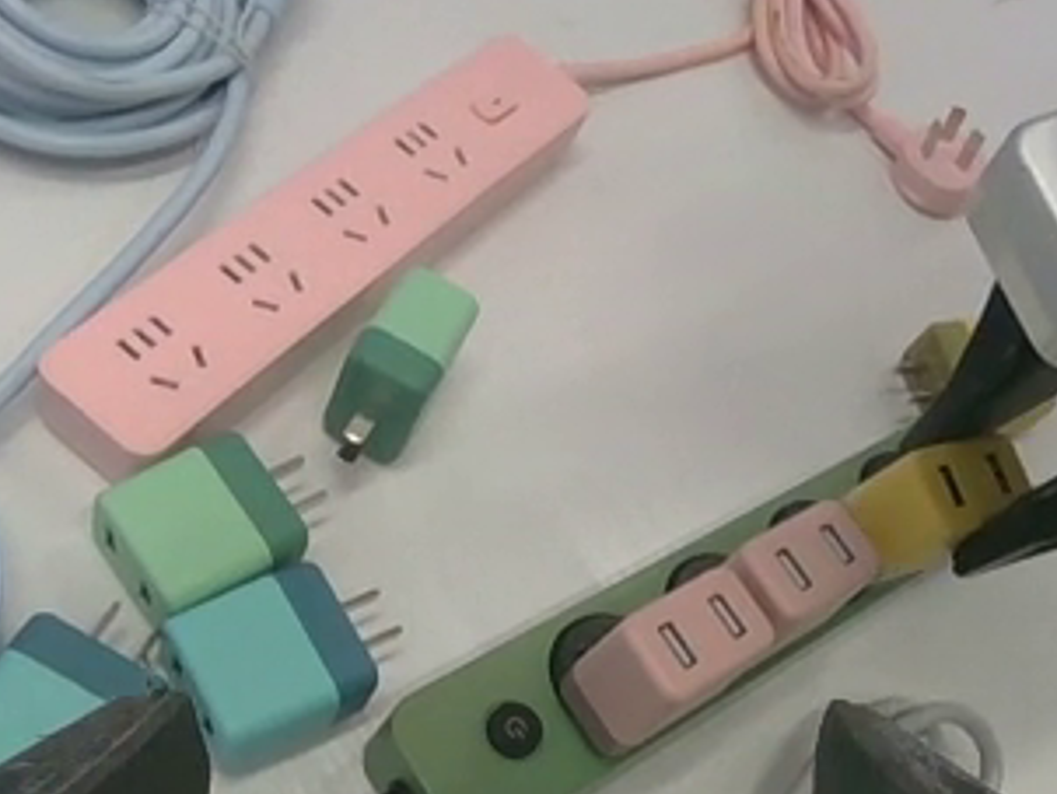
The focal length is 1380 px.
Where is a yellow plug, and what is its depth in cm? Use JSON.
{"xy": [932, 494], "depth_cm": 37.2}
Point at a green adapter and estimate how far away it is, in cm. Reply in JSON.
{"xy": [397, 362], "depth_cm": 39.5}
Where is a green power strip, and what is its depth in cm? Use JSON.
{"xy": [488, 750], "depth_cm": 36.3}
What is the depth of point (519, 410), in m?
0.454
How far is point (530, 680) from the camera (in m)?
0.377
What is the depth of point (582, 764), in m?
0.372
